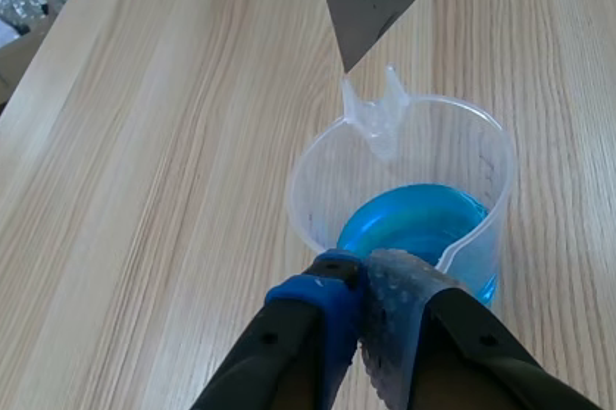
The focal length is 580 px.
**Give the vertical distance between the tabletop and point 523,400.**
0.191 m

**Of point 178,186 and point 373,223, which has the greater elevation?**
Point 373,223

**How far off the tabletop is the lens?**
0.260 m

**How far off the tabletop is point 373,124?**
0.077 m

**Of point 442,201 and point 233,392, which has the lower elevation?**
Point 442,201

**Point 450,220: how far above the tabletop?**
0.035 m

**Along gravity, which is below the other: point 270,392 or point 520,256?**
Point 520,256

